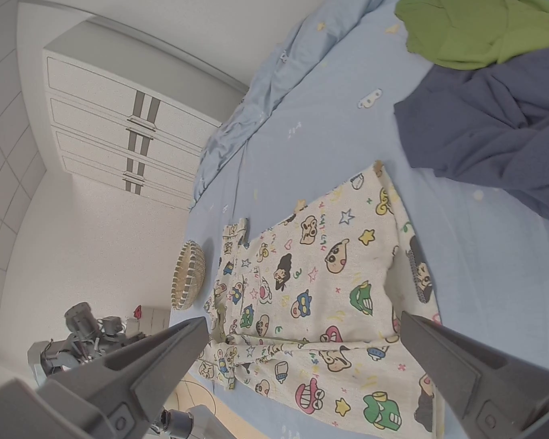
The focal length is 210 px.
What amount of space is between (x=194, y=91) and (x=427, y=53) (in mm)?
1591

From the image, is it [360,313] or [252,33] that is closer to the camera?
[360,313]

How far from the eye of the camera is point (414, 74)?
0.24m

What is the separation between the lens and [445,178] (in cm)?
18.0

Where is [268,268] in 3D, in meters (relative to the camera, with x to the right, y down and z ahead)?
(-0.013, 0.100, 0.421)

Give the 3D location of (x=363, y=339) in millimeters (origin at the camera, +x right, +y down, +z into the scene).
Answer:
(95, 133, 196)

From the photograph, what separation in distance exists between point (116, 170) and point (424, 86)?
2544 mm

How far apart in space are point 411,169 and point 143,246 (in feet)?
9.88

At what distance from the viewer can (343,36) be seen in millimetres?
458

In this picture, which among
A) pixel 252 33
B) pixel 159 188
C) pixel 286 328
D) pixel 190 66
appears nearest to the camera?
pixel 286 328

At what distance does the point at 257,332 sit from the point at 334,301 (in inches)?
7.95

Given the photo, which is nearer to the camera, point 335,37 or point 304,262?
point 304,262

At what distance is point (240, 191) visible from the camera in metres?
0.70

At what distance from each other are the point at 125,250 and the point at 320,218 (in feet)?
9.58

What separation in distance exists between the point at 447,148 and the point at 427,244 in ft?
0.33

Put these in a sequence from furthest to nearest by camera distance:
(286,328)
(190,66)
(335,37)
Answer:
(190,66) → (335,37) → (286,328)

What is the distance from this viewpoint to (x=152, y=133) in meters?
1.49

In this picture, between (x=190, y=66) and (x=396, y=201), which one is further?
(x=190, y=66)

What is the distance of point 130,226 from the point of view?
7.858ft

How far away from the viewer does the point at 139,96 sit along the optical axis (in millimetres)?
1186

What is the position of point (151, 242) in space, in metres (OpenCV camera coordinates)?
(-1.632, 0.304, 2.564)

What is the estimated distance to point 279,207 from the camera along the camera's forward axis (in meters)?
0.46

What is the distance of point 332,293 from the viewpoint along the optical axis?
0.27 m
